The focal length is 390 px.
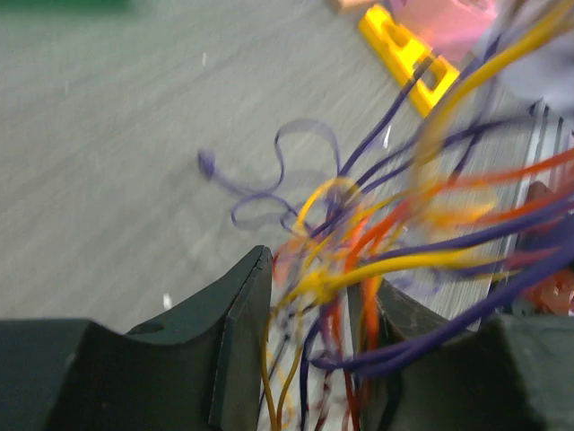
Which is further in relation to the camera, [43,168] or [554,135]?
[554,135]

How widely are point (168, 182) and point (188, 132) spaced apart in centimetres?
4.0

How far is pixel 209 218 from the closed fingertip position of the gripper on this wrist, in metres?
0.099

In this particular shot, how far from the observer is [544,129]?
510 millimetres

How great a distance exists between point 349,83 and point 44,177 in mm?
251

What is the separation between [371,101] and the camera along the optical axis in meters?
0.353

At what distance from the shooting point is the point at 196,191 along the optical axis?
0.234m

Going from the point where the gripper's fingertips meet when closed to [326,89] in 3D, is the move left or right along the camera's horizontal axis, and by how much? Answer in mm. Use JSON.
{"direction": "right", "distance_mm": 26}

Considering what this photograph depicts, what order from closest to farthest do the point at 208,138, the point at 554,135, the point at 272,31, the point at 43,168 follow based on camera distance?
the point at 43,168, the point at 208,138, the point at 272,31, the point at 554,135

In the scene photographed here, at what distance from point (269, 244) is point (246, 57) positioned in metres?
0.152

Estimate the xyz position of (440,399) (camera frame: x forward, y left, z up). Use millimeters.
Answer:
(49, -20, -24)

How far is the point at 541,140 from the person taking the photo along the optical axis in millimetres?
491

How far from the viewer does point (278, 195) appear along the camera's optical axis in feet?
0.854

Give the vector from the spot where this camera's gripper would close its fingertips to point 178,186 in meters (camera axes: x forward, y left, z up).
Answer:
(0.081, 0.071, 0.036)

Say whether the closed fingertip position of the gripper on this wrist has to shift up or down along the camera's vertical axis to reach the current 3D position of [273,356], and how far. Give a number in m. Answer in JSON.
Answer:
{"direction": "down", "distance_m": 0.056}

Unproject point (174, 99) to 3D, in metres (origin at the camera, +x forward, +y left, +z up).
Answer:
(0.254, 0.072, 0.074)

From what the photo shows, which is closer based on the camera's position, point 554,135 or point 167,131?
point 167,131

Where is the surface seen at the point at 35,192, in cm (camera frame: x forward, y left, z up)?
(19.5, 12.1, 1.1)

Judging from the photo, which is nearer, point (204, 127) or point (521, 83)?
point (204, 127)

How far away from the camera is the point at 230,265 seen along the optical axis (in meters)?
0.224

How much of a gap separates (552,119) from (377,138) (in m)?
0.378

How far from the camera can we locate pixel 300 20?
0.354 m

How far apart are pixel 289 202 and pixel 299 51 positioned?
0.151 metres

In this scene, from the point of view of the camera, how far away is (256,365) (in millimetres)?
114

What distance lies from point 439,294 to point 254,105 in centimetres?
19.9

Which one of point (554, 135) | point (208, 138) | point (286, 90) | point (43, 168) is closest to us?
point (43, 168)

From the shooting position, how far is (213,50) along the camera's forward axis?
0.945 feet
